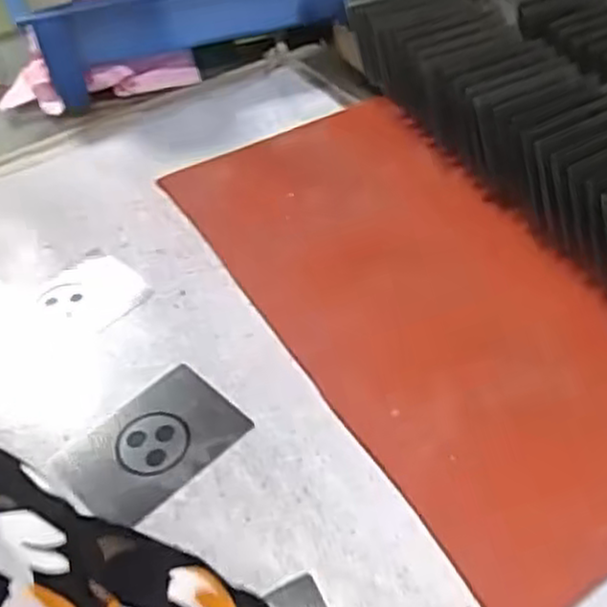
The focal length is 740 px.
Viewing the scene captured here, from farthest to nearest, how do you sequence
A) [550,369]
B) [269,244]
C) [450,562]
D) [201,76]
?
[201,76] > [269,244] > [550,369] > [450,562]

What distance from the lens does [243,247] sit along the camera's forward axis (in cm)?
51.4

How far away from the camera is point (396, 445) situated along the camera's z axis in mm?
390

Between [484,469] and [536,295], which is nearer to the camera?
[484,469]

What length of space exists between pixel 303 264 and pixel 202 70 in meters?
0.28

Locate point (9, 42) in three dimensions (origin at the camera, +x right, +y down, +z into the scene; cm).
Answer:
(-28.4, -25.5, 74.1)

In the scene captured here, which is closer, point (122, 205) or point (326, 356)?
point (326, 356)

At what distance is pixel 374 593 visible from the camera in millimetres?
346

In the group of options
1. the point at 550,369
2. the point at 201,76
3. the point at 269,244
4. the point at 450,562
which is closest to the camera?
the point at 450,562

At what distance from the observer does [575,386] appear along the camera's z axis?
1.359 ft

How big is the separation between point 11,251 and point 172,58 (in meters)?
0.24

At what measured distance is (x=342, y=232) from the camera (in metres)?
0.50

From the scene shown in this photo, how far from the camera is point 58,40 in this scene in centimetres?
60.5

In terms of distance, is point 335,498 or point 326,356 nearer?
point 335,498

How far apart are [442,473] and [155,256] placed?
246mm

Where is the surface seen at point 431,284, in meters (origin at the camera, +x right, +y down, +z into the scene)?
(0.083, -0.012, 0.473)

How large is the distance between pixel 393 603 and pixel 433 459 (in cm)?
7.4

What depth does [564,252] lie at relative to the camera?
0.46 metres

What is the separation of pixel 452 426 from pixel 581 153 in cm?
17.3

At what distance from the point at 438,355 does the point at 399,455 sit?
71mm

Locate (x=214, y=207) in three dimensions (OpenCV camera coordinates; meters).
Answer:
(-0.062, -0.069, 0.538)

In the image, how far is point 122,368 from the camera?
443 mm

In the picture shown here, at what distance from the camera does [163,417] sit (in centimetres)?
41.5
